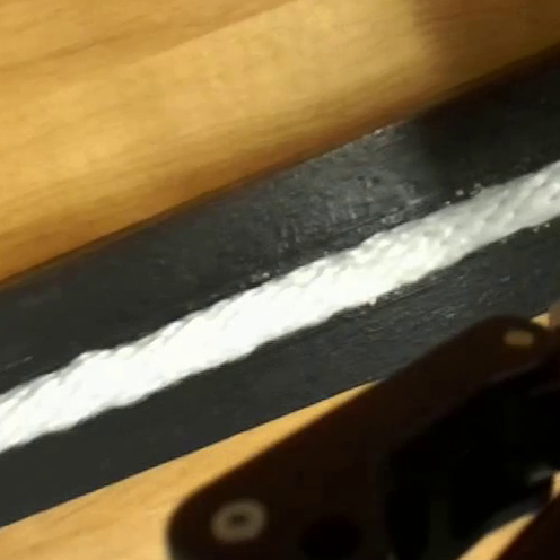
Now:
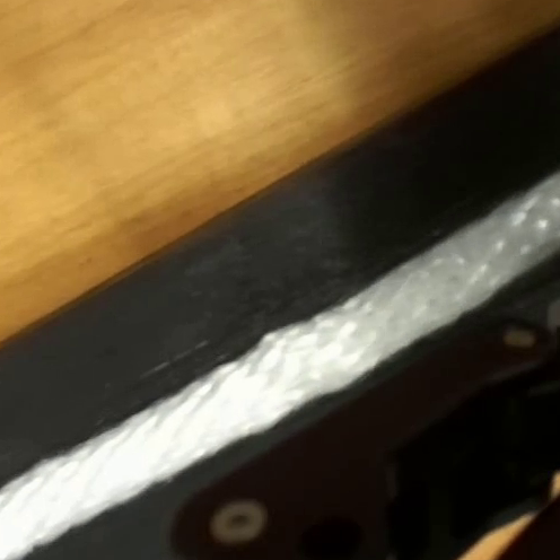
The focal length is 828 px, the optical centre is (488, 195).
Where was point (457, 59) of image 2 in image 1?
[277, 140]
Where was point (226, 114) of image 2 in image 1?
[83, 162]
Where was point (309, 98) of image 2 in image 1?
[153, 157]
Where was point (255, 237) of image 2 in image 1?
[74, 283]
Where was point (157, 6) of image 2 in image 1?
[30, 71]
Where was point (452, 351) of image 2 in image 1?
on the gripper
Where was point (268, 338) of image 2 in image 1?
[80, 358]
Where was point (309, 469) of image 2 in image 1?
on the gripper
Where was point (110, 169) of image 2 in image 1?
out of view
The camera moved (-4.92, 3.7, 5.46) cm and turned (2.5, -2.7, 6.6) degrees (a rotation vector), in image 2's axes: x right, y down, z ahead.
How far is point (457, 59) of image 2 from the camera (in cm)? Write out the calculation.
Same point in image 1: (277, 140)
Lens distortion: small
With the camera's turn undone = (277, 140) rotated by (-2.5, 2.7, -6.6) degrees = (315, 199)
Disparity in x = 315 - 457 = -142 px
Pixels from centre = 315 - 488 = -173 px
Depth = (focal length * move right - pixels from centre * move ahead) / disparity = (828 * (-4.92) - (-173) * 5.46) / (-142) = (-4073.76 - (-944.58)) / (-142) = -3129.18 / (-142) = 22.0 cm
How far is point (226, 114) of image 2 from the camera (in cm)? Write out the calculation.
Same point in image 1: (83, 162)
Lens distortion: small
With the camera's turn undone = (83, 162) rotated by (-2.5, 2.7, -6.6) degrees = (131, 242)
Disparity in y = 242 - 114 = 128 px
Pixels from centre = 242 - 195 = 47 px
Depth = (focal length * move down - pixels from centre * move ahead) / disparity = (828 * 3.7 - 47 * 5.46) / 128 = (3063.6 - 256.62) / 128 = 2806.98 / 128 = 21.9 cm
